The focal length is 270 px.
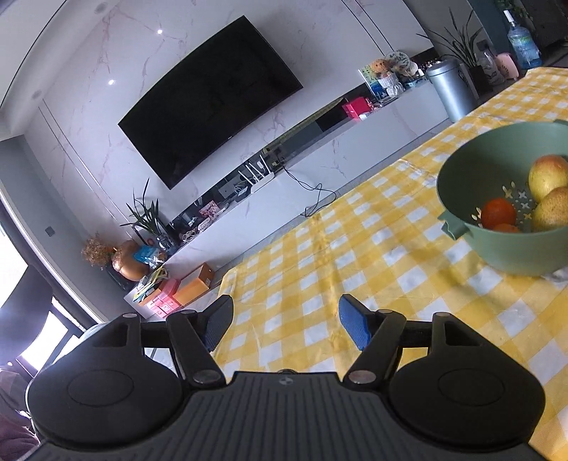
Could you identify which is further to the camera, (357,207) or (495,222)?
(357,207)

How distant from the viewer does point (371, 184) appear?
1.705 ft

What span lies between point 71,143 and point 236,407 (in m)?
2.69

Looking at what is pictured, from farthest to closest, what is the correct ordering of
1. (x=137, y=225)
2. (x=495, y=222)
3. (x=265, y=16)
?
(x=137, y=225) → (x=265, y=16) → (x=495, y=222)

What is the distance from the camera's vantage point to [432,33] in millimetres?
1411

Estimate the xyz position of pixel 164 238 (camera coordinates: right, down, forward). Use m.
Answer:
(-0.968, 0.009, 1.971)

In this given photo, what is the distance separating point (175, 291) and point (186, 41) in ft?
6.29

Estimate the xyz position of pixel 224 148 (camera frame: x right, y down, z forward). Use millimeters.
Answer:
(-443, -652, 1842)

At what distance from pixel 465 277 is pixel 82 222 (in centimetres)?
282.1

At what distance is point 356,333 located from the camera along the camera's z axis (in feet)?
0.38

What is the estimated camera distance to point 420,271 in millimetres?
272

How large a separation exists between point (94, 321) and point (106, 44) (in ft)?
8.17

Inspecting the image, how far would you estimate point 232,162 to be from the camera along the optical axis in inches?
74.54

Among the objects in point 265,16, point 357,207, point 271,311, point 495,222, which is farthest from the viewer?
point 265,16

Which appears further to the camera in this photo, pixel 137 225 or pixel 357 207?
pixel 137 225

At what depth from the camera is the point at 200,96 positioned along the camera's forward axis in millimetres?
1578

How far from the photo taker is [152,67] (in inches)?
60.17

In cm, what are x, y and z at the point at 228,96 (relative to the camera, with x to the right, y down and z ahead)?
(-38.2, -95.6, 159.2)

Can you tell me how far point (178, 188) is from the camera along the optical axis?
76.93 inches

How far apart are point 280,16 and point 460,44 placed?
4.625ft

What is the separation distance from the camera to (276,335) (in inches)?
13.62

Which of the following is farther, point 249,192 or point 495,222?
point 249,192

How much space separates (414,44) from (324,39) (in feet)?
2.44
